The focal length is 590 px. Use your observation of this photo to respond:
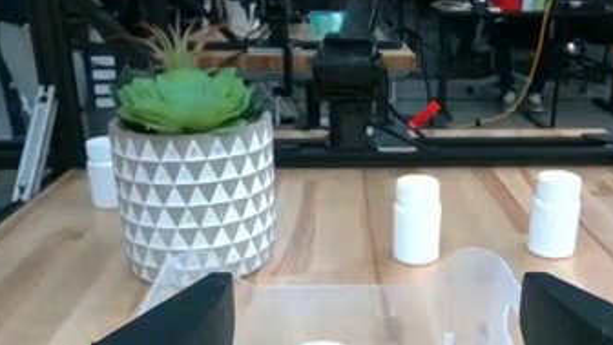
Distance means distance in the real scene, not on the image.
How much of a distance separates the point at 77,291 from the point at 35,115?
1.062 feet

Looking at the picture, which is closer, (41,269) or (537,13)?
(41,269)

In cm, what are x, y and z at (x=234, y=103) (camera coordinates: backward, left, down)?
(-45.9, 5.4, -5.2)

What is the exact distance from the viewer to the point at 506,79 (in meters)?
3.626

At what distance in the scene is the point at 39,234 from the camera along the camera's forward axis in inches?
23.03

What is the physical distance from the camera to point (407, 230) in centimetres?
49.9

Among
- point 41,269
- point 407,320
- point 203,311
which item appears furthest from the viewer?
point 41,269

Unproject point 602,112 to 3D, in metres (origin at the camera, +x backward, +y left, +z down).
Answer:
(-3.833, -1.955, -0.396)

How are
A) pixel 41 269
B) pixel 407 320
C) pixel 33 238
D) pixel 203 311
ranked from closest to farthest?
pixel 203 311 < pixel 407 320 < pixel 41 269 < pixel 33 238

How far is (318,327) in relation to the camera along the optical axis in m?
0.409

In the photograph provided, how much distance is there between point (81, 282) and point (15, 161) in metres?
0.368

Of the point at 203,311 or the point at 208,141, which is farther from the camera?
the point at 208,141

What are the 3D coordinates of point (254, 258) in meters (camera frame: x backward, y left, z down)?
(-0.494, 0.042, 0.071)

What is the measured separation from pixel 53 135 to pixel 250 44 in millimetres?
1139

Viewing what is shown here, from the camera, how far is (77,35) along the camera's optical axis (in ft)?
2.442

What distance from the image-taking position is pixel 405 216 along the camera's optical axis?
496 millimetres

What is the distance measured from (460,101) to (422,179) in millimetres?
3522

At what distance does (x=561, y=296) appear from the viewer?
0.317ft

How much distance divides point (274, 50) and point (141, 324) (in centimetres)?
167.6

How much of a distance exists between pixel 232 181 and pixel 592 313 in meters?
0.381

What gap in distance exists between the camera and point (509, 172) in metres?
0.726

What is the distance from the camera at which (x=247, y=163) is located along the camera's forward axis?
0.461 metres

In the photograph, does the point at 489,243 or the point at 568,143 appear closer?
the point at 489,243
